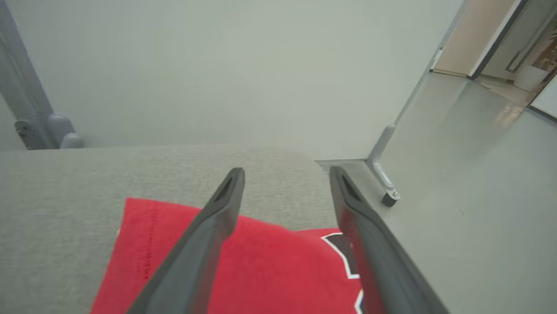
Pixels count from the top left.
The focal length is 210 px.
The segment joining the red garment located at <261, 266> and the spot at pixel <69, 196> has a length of 0.18 metres.
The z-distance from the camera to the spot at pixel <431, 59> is 0.63 metres.
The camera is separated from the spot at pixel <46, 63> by 0.40 metres.
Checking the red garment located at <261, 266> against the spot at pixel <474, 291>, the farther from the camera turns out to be the spot at pixel <474, 291>.
